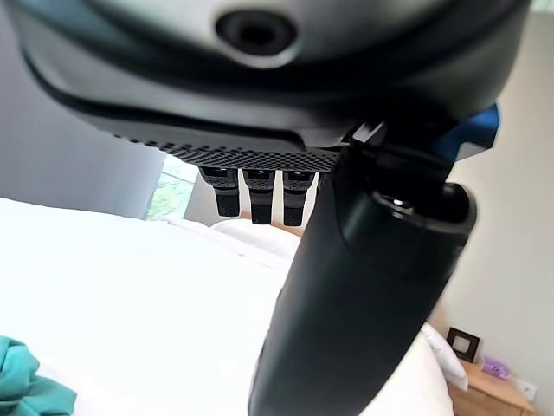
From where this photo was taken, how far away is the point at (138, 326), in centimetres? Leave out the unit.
37.4
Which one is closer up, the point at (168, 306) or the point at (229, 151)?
point at (229, 151)
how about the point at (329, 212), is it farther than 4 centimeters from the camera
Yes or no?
Yes.
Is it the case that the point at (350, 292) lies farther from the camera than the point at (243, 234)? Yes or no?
No.
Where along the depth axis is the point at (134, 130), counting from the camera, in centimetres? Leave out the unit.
6.1
